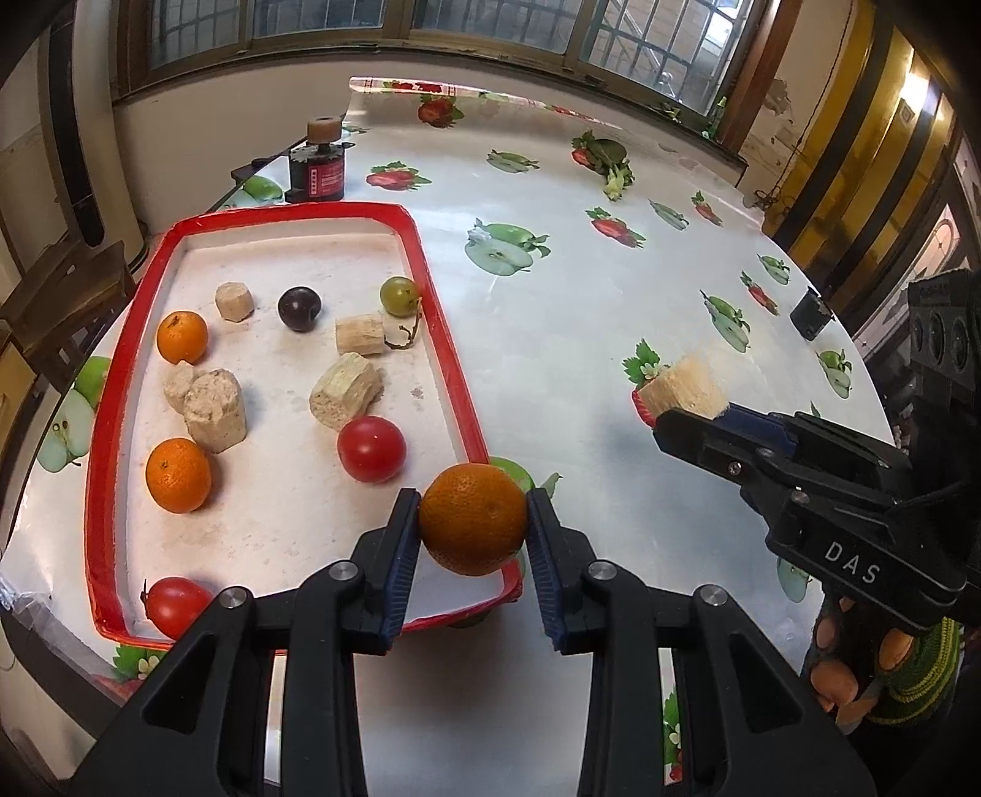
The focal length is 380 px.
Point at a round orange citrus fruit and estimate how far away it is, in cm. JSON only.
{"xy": [471, 513], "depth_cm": 10.3}
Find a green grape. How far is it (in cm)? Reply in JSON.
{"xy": [400, 294], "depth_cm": 23.1}
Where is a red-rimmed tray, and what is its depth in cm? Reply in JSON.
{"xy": [342, 250], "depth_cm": 27.4}
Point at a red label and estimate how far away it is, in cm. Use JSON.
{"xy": [325, 178], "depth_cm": 29.8}
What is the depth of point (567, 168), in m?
0.507
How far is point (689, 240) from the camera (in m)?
0.456
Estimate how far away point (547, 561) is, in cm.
8.4
